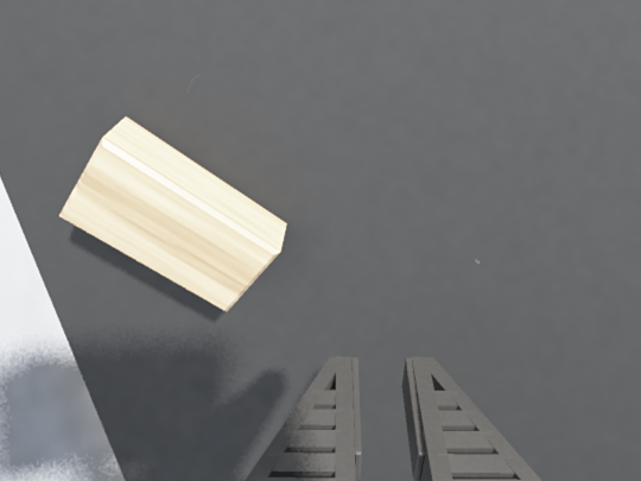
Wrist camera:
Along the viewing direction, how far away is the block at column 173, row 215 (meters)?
about 0.120m
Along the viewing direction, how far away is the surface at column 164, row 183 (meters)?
about 0.116m
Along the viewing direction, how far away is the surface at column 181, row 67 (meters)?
about 0.117m
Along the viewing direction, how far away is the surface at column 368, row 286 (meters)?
about 0.148m
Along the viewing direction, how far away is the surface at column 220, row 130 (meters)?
about 0.125m
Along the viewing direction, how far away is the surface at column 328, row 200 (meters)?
about 0.133m
